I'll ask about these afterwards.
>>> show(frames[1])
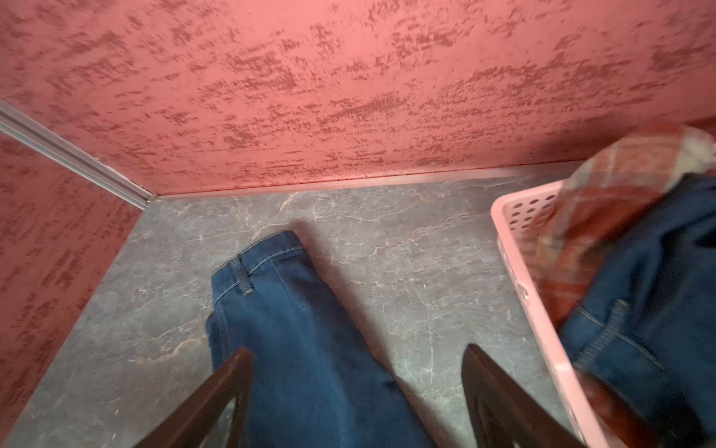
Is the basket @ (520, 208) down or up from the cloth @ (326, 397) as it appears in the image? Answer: up
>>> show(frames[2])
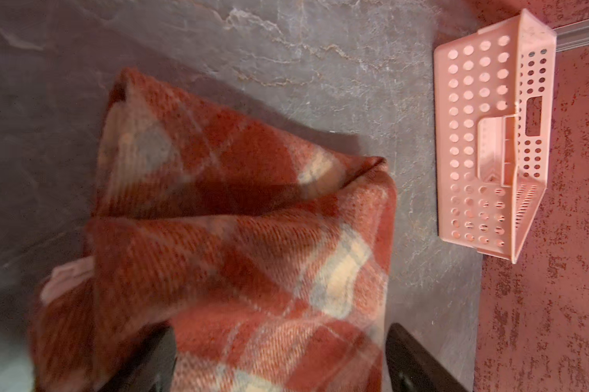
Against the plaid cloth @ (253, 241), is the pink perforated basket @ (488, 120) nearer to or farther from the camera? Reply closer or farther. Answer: farther
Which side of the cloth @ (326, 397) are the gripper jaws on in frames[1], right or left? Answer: right
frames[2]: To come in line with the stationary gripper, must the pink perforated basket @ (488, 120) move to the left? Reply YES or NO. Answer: YES
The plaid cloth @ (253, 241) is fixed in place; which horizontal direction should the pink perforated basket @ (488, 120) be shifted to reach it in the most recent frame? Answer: left
